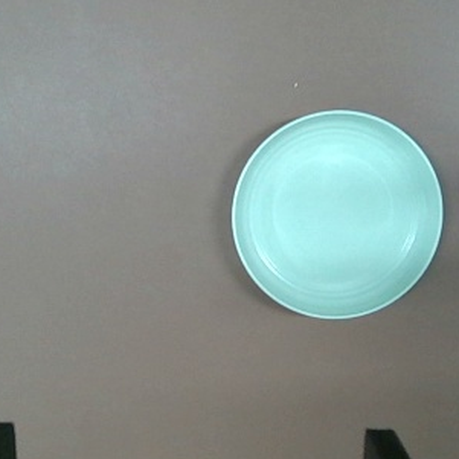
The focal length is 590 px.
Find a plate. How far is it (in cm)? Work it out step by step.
Location: (336, 200)
Edge pixels: (232, 214), (441, 214)
Size in the image = 441 - 232 = 209 px
Real size ≈ 18.0 cm
Depth = focal length * real size / size in the image = 590 * 18.0 / 209 = 50.8 cm
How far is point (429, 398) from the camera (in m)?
0.550
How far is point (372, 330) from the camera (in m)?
0.543
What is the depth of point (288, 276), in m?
0.534
